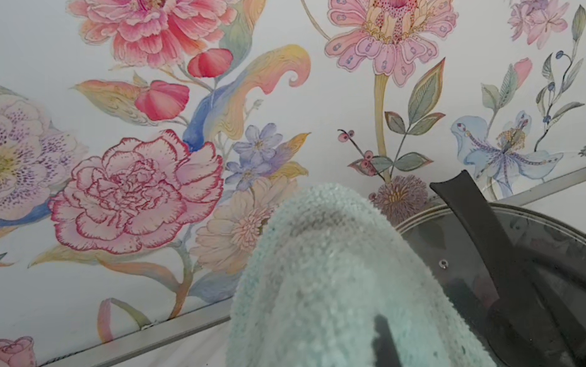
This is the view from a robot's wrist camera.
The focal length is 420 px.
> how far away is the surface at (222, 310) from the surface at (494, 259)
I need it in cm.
33 centimetres
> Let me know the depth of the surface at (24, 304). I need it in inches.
19 inches
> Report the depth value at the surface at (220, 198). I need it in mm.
479 millimetres
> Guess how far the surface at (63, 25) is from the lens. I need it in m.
0.33 metres
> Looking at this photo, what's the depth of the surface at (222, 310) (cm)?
56 centimetres
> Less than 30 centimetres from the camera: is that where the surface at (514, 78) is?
no
